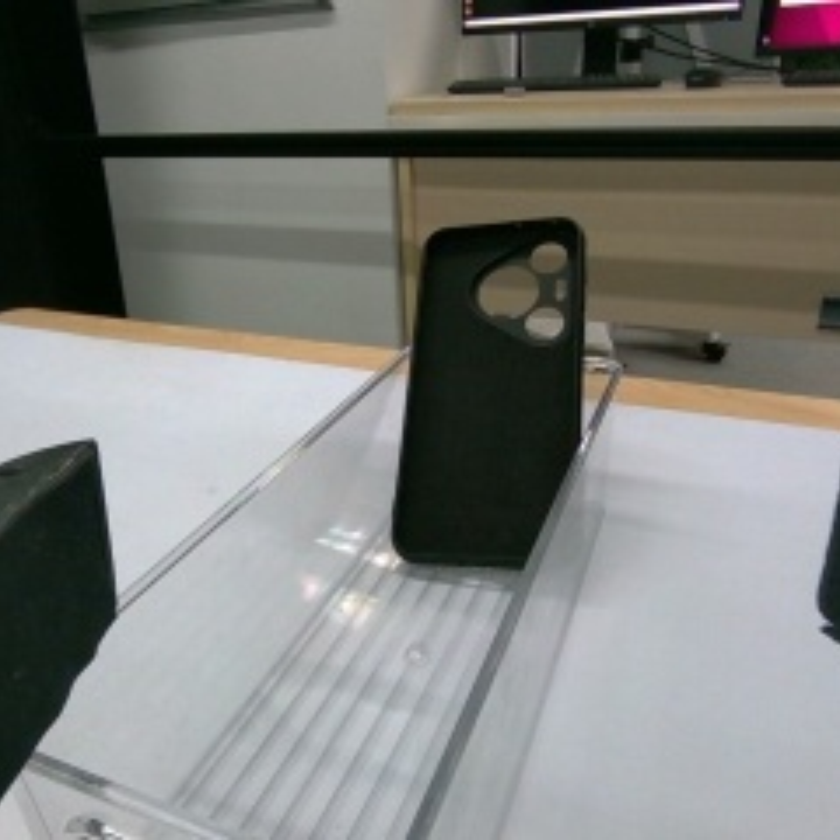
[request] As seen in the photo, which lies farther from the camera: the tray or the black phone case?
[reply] the black phone case
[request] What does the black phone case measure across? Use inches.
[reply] ~3 inches
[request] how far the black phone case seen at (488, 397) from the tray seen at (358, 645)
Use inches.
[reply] ~5 inches
